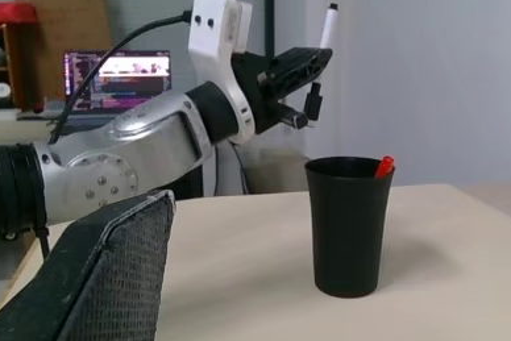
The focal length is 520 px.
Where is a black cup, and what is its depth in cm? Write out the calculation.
Position in the image: (340, 221)
Endpoints: (312, 227), (382, 227)
Apparent span = 382 − 312 = 70 px
Actual span ≈ 6.3 cm
Depth = focal length × actual span / apparent span = 520 × 6.3 / 70 = 46.8 cm
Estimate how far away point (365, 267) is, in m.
0.46
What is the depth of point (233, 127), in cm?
41.0
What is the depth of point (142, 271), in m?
0.08
